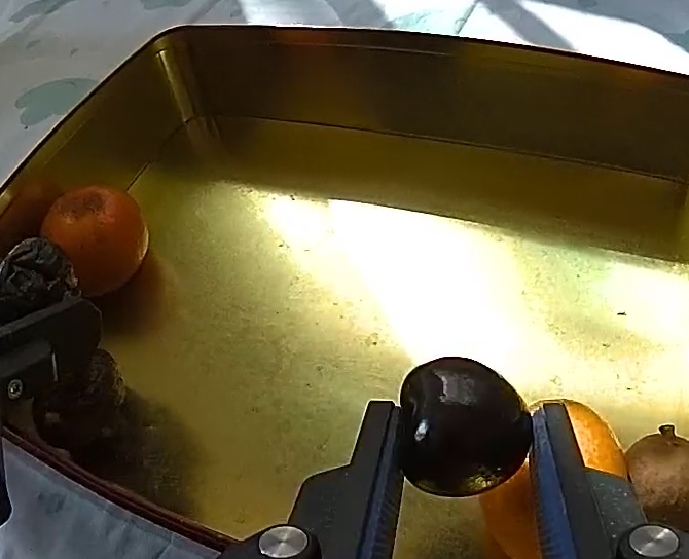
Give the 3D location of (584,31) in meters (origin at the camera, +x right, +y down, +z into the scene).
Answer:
(0.122, -0.131, 0.295)

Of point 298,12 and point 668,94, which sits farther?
point 298,12

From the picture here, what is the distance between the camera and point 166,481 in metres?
0.177

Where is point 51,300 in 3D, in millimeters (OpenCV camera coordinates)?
(-82, 6, 163)

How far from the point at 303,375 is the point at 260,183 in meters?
0.093

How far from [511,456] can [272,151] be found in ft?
0.617

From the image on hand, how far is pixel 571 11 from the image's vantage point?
0.311 metres

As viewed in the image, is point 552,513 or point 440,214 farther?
point 440,214

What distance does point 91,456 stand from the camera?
0.612 ft

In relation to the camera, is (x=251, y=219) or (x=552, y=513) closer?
(x=552, y=513)

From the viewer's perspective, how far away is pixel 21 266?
0.523 feet

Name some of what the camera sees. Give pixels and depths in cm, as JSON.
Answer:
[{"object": "smooth dark fruit", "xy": [466, 426], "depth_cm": 10.5}]

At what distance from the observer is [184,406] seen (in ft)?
0.632

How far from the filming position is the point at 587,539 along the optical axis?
0.071 m

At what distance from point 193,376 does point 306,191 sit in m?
0.086

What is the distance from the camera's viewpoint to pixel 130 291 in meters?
0.228

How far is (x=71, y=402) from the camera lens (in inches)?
6.74

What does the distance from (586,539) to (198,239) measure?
193 millimetres
